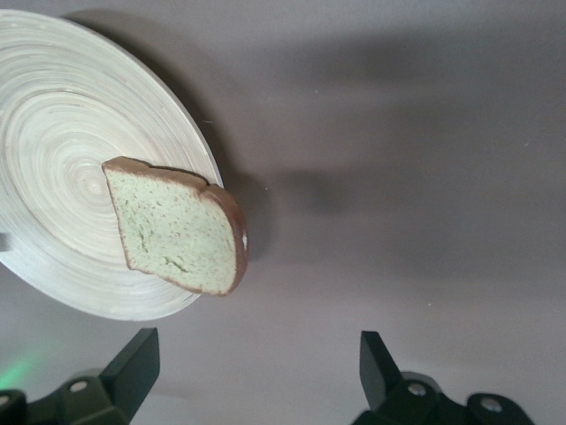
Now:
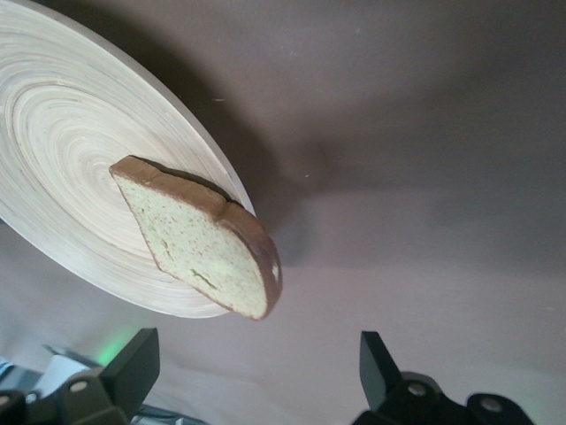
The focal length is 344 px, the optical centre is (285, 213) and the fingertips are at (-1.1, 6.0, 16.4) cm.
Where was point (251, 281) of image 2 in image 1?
[223, 250]
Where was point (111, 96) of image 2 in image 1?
[114, 100]
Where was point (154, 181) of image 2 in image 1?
[145, 171]
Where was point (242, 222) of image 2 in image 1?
[222, 194]
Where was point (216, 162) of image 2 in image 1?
[201, 149]
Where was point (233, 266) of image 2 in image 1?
[208, 239]
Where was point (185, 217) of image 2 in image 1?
[170, 197]
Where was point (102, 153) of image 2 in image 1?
[89, 154]
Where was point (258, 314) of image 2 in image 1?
[226, 287]
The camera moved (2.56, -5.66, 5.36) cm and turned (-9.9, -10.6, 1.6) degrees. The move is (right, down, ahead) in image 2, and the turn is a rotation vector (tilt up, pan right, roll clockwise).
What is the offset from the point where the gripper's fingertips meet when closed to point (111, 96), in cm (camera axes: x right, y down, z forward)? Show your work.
Same point in image 1: (114, 100)
Lens distortion: small
With the camera's turn undone = (114, 100) rotated by (9.9, 10.6, -1.6) degrees = (175, 45)
Disparity in x = 175 − 111 = 64 px
Pixels from centre = 175 − 285 = -110 px
Depth = (focal length × move right − pixels from centre × move ahead) / disparity = (344 × 2.56 − (-110) × 5.36) / 64 = (880.64 − (-589.6)) / 64 = 1470.24 / 64 = 23.0 cm
Right of the camera = (x − centre x) × depth / focal length = (111 − 285) × 23.0 / 344 = -11.6 cm
Down from the camera = (y − centre y) × depth / focal length = (96 − 213) × 23.0 / 344 = -7.8 cm
From the fingertips = (right, down, depth) − fingertips = (-11.6, -7.8, 23.0) − (-1.1, 6.0, 16.4) = (-10.5, -13.8, 6.6) cm
Is that point where the fingertips would close? no
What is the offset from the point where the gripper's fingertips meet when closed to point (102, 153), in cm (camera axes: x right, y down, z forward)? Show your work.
Same point in image 1: (89, 154)
Lens distortion: small
With the camera's turn undone = (89, 154) rotated by (9.9, 10.6, -1.6) degrees = (158, 102)
Disparity in x = 158 − 102 = 56 px
Pixels from centre = 158 − 285 = -127 px
Depth = (focal length × move right − pixels from centre × move ahead) / disparity = (344 × 2.56 − (-127) × 5.36) / 56 = (880.64 − (-680.72)) / 56 = 1561.36 / 56 = 27.9 cm
Right of the camera ≈ -15.0 cm
Down from the camera ≈ -4.9 cm
From the fingertips = (right, down, depth) − fingertips = (-15.0, -4.9, 27.9) − (-1.1, 6.0, 16.4) = (-13.9, -10.9, 11.5) cm
Is that point where the fingertips would close? no
